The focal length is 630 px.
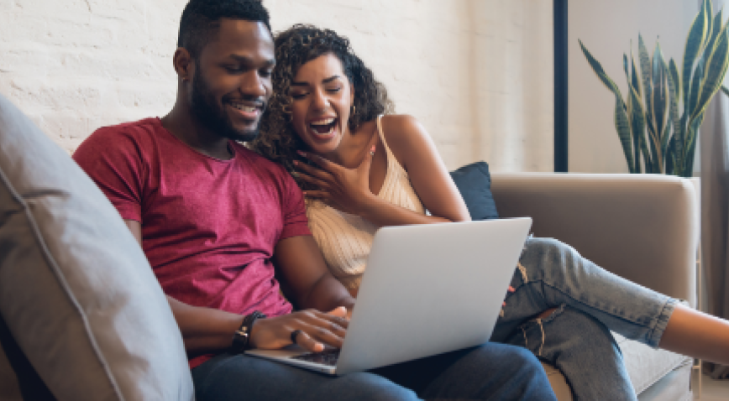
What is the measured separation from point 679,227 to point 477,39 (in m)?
1.28

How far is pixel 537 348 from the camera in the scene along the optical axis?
135cm

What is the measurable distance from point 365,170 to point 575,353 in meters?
0.68

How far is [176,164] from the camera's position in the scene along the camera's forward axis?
3.90ft

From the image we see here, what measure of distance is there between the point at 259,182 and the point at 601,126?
2132mm

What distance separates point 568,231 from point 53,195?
5.20ft

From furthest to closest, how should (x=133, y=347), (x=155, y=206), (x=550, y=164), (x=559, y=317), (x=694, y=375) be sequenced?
1. (x=550, y=164)
2. (x=694, y=375)
3. (x=559, y=317)
4. (x=155, y=206)
5. (x=133, y=347)

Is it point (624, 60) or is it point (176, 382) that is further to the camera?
point (624, 60)

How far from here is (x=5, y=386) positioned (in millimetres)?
726

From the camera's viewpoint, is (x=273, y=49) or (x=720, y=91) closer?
(x=273, y=49)

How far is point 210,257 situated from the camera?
1165mm

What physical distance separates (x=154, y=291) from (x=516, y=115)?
2404 millimetres

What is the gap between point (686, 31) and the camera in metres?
2.65

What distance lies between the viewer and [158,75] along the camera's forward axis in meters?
1.58

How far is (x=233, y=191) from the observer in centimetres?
126

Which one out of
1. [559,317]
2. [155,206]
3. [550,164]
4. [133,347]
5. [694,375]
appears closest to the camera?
[133,347]

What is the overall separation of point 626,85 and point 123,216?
2.47 metres

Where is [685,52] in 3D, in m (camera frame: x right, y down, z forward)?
(1.23, -0.57, 2.38)

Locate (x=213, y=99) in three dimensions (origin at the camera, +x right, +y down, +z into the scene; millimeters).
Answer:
(-303, -204, 1266)

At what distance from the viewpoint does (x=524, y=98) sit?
2.95 metres

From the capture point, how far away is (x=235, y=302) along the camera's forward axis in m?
1.16

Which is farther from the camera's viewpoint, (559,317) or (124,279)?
(559,317)

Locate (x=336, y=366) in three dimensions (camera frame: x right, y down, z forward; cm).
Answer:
(-4, 23, 88)
